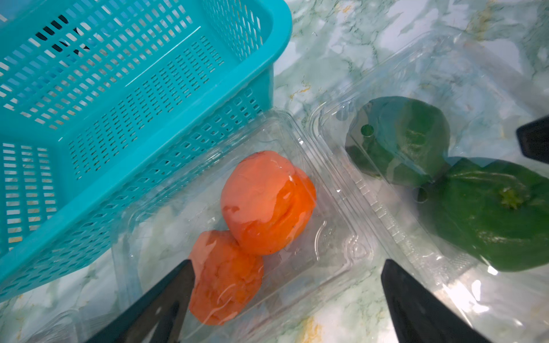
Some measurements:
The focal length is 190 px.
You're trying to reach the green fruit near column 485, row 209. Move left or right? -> Right.
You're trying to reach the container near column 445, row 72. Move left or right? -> Right.
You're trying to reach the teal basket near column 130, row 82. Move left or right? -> Left.
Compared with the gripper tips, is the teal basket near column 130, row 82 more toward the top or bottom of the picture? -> Top.
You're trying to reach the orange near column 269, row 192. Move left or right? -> Left.
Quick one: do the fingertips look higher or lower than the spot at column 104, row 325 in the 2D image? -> Higher.
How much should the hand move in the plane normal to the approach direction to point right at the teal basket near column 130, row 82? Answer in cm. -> 23.5 cm to the left, 5.5 cm up.
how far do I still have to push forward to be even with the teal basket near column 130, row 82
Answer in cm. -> 25.1 cm.
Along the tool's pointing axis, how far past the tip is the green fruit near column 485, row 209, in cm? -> 3.5 cm.
